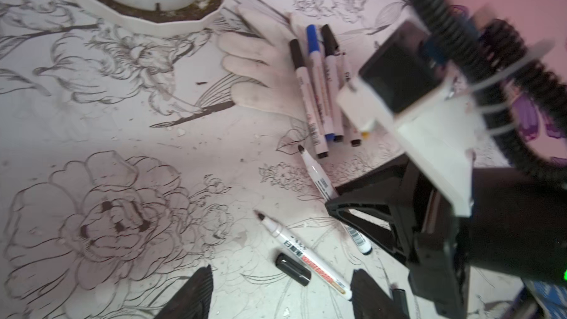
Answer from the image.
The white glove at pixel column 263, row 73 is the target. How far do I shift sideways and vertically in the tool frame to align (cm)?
2.2 to the left, 6.3 up

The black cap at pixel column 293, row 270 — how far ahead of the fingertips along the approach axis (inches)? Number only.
2.7

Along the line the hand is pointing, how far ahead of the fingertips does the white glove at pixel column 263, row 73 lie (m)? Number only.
0.184

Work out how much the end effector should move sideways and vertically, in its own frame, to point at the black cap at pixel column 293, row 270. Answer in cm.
0.9 to the right, 8.2 down

